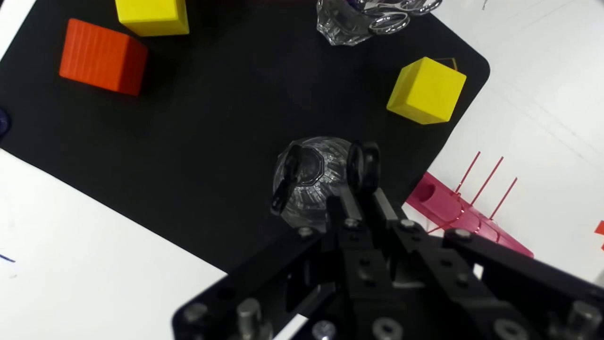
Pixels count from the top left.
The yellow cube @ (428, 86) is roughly 65 mm across.
